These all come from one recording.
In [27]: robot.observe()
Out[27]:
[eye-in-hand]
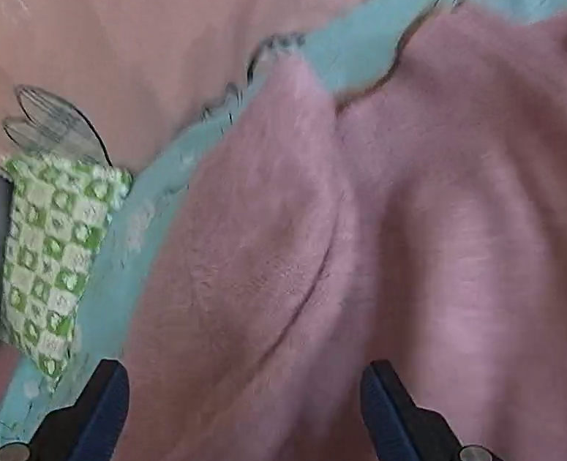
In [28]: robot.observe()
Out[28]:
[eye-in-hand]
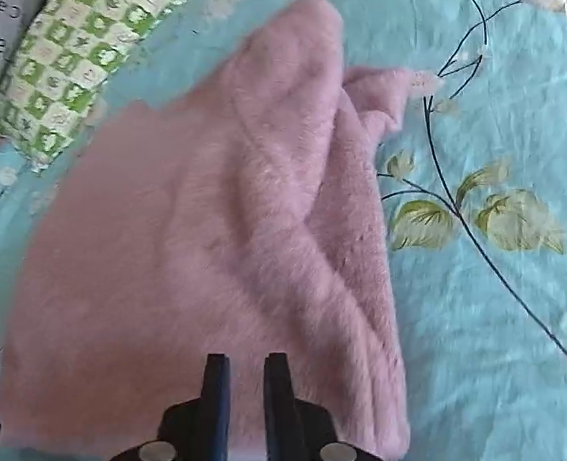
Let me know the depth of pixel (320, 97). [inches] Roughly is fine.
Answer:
Roughly 8 inches from the viewpoint.
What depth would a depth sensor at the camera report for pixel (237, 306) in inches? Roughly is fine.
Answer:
That's 6 inches.
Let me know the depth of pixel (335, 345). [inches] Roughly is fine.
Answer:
Estimated at 5 inches.
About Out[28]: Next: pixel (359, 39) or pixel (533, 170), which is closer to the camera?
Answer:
Looks like pixel (533, 170).
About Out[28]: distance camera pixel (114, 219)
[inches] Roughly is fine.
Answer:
That's 8 inches.
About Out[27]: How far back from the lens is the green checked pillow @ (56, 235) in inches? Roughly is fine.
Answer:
24 inches, roughly.
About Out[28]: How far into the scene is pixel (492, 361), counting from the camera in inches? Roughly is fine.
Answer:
6 inches or so.
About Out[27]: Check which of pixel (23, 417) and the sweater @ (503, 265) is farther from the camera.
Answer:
The farther one is pixel (23, 417).
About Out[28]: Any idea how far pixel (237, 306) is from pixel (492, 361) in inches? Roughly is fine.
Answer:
Roughly 4 inches.
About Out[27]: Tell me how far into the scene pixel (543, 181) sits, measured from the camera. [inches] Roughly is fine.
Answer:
I'd say 6 inches.
